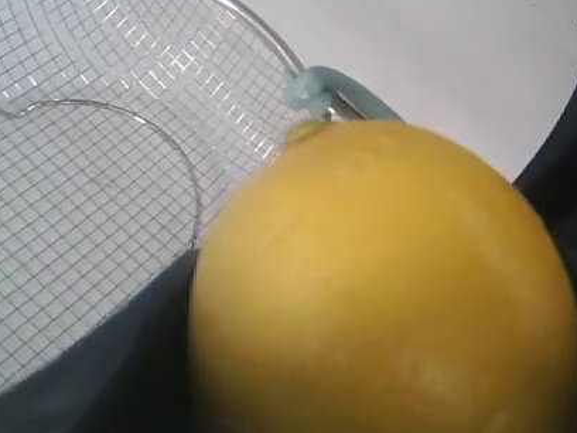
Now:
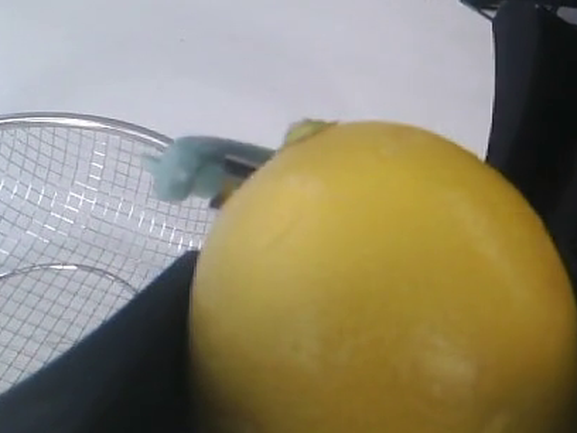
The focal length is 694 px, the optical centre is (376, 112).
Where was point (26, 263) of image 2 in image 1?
[100, 99]
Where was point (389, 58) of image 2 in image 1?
[483, 48]
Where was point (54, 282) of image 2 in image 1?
[120, 127]
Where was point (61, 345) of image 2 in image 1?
[108, 189]
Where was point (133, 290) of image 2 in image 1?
[189, 166]
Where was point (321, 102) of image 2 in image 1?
[408, 63]
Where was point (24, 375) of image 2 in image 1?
[66, 202]
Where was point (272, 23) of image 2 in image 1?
out of view
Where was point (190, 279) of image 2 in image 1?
on the gripper
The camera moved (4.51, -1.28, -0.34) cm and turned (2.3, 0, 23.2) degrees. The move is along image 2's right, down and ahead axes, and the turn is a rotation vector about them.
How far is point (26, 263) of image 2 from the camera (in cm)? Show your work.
Match in image 1: (100, 99)
Lens distortion: small
Without the rotation = (100, 99) rotated by (-2.3, 0, -23.2) degrees = (122, 236)
Parallax in x = 122 - 26 = 96 px
Pixels from centre = 122 - 376 = -254 px
Depth = (focal length * move right - pixels from centre * move ahead) / parallax = (694 * 4.51 - (-254) * (-0.34)) / 96 = (3129.94 - 86.36) / 96 = 3043.58 / 96 = 31.7 cm
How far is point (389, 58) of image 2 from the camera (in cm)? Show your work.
Match in image 1: (483, 48)
Lens distortion: small
Without the rotation = (483, 48) rotated by (-2.3, 0, -23.2) degrees = (454, 38)
Parallax in x = 454 - 389 = 65 px
Pixels from centre = 454 - 376 = 78 px
Depth = (focal length * move right - pixels from centre * move ahead) / parallax = (694 * 4.51 - 78 * (-0.34)) / 65 = (3129.94 - (-26.52)) / 65 = 3156.46 / 65 = 48.6 cm
